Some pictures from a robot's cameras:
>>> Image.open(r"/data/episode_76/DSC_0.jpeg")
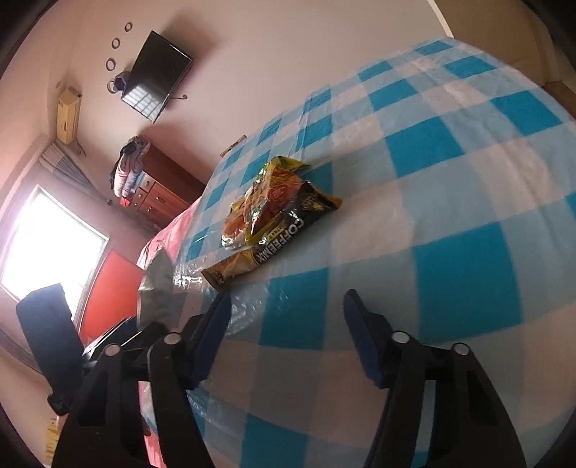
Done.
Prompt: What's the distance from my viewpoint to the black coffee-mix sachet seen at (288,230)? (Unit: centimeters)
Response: Roughly 17.5 cm from the viewpoint.

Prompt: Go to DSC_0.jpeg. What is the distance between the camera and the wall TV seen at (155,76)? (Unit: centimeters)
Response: Somewhere near 101.2 cm.

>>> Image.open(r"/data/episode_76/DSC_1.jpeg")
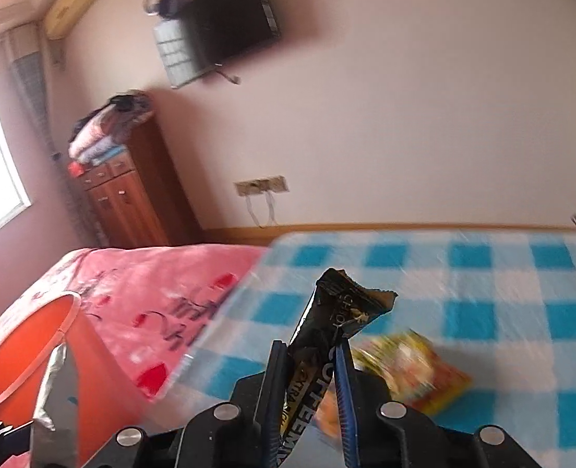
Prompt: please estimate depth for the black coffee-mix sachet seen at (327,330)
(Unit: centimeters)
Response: Maybe 11.1 cm.

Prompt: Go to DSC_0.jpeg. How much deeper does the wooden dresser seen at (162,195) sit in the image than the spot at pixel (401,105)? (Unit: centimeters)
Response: The wooden dresser seen at (162,195) sits 172.4 cm further back.

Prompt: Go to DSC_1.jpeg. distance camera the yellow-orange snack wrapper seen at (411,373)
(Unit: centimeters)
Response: Around 21.8 cm.

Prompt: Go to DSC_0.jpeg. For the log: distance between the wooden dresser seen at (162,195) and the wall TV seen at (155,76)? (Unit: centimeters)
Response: Approximately 117.2 cm.

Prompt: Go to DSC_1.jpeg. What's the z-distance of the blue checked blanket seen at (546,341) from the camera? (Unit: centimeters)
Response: Maybe 21.0 cm.

